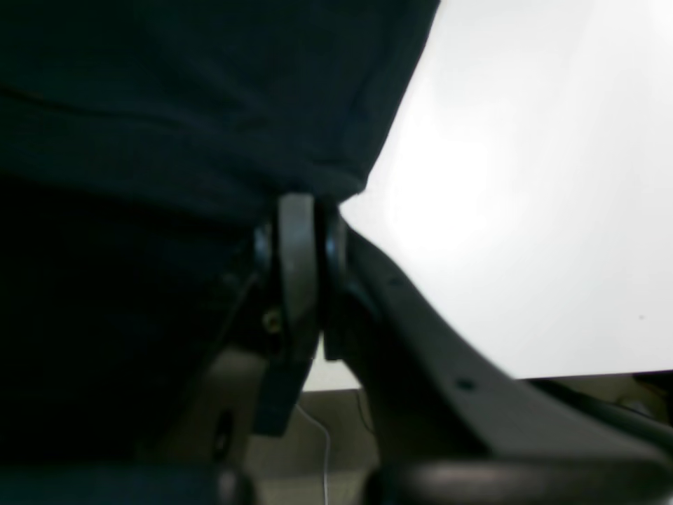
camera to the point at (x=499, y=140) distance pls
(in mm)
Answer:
Approx. 206 mm.
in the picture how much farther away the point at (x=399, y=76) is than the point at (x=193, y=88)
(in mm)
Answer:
Approx. 25 mm.
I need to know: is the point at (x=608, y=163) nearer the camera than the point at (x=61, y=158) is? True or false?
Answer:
False.
